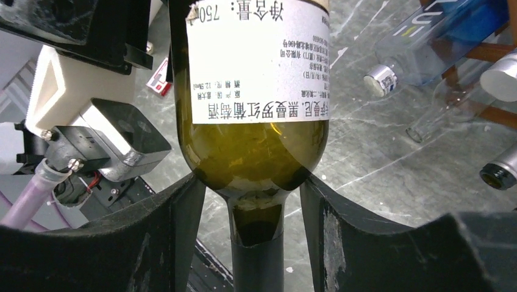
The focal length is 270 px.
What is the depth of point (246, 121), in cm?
9.9
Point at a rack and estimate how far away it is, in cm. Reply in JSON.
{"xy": [489, 52], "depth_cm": 30.5}
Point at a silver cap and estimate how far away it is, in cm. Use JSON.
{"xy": [379, 79], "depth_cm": 30.2}
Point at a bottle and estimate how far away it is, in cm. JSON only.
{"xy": [250, 45], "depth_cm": 9.5}
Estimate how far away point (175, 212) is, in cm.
9.9
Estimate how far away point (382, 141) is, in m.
0.437
